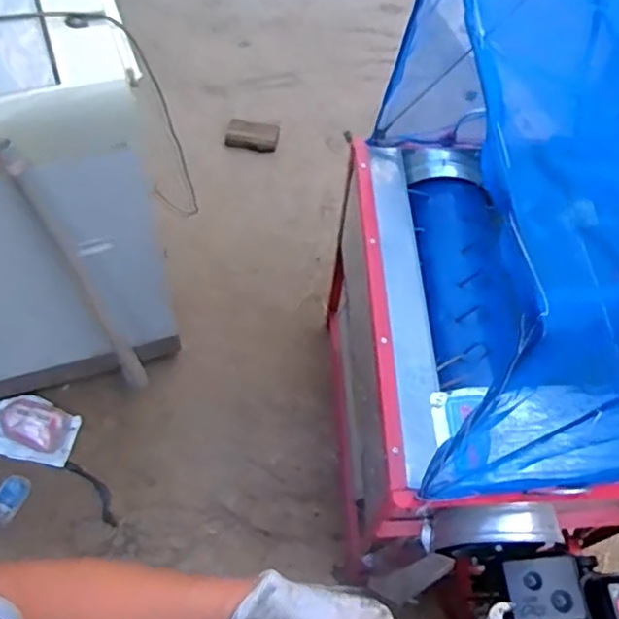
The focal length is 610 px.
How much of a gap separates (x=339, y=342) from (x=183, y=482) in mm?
560

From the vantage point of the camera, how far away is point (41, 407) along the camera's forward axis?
5.241ft

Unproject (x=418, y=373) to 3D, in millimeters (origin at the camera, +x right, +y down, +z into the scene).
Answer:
(178, 105, 982)

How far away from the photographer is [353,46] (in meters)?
2.724

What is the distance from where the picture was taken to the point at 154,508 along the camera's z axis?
5.119 ft

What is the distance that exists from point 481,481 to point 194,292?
3.779ft

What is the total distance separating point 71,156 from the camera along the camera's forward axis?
3.562ft

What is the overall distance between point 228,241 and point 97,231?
645mm

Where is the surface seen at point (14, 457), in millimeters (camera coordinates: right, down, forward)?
(-774, 388, 1581)

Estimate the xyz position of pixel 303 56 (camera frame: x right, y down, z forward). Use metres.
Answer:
(-0.023, -1.041, 2.573)

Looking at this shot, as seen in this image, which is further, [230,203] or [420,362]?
[230,203]

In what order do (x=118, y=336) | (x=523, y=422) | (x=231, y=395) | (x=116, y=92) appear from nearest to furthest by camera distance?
1. (x=523, y=422)
2. (x=116, y=92)
3. (x=118, y=336)
4. (x=231, y=395)

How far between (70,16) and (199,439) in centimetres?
110.6

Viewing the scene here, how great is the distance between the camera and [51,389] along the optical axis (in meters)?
1.678

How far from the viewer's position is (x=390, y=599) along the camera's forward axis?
1281 millimetres

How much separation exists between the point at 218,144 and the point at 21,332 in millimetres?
961

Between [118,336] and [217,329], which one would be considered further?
[217,329]

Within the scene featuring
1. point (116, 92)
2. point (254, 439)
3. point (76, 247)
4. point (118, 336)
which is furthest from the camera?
point (254, 439)

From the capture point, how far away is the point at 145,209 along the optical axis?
49.17 inches

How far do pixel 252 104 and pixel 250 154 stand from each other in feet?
0.724

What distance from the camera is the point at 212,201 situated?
6.024ft

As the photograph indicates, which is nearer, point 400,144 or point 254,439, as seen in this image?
point 400,144

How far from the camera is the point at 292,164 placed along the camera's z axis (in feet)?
7.280
